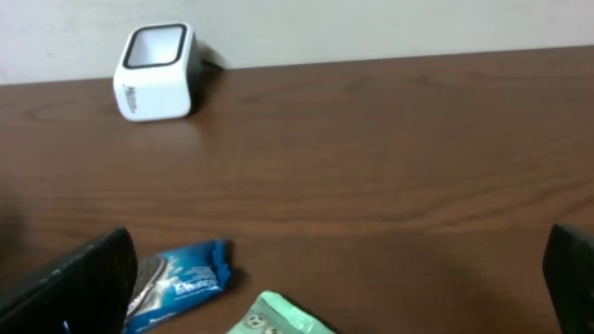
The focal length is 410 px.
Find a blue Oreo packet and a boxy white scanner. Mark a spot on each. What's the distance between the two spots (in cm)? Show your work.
Blue Oreo packet: pixel (182, 275), depth: about 26.6 cm
Boxy white scanner: pixel (157, 73), depth: about 48.2 cm
Offset across the image: about 19.0 cm
Depth offset = 48.2 - 26.6 = 21.6 cm
Total distance = sqrt(offset across the image^2 + depth offset^2) = sqrt(19.0^2 + 21.6^2) = 28.8 cm
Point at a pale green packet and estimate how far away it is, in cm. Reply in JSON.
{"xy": [278, 324], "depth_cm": 24.6}
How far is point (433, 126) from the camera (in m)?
0.453
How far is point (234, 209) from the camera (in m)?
0.361
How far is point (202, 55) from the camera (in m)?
0.622
